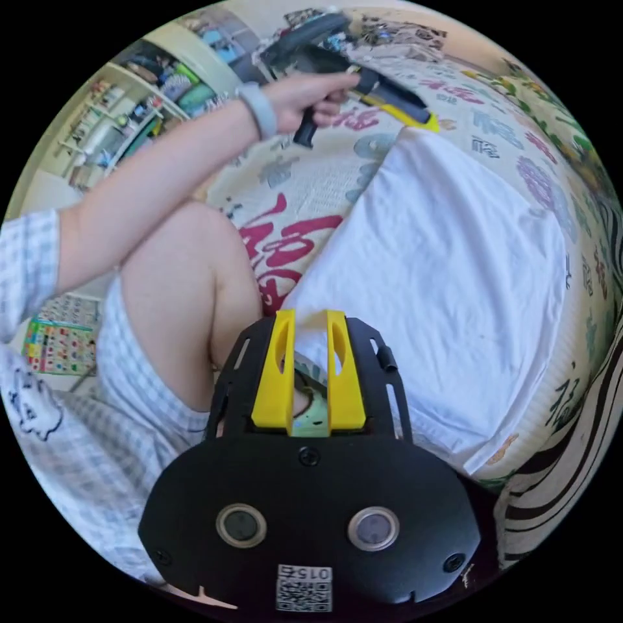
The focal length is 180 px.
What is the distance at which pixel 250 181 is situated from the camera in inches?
11.12

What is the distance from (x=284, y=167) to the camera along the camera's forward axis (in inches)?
10.17

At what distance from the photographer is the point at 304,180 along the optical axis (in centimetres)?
24.0

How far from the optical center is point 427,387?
15.2 cm

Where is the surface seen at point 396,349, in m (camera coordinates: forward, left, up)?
(0.166, -0.080, -0.032)

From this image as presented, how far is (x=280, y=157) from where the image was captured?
26.7 cm

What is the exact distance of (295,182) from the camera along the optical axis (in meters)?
0.245

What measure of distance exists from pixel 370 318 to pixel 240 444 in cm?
15.4

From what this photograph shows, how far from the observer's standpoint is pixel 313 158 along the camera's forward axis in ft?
0.784

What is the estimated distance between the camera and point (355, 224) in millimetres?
187

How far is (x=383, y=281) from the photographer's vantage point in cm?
17.6

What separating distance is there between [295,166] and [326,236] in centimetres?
16.8

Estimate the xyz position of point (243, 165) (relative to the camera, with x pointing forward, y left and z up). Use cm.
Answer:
(30.3, 15.6, 33.1)

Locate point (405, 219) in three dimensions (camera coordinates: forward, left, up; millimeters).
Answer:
(176, -105, 110)

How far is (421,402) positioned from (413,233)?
18.0 cm

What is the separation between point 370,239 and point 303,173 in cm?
17.6

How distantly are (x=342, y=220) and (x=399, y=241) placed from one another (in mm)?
75

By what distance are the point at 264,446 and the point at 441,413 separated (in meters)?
0.188
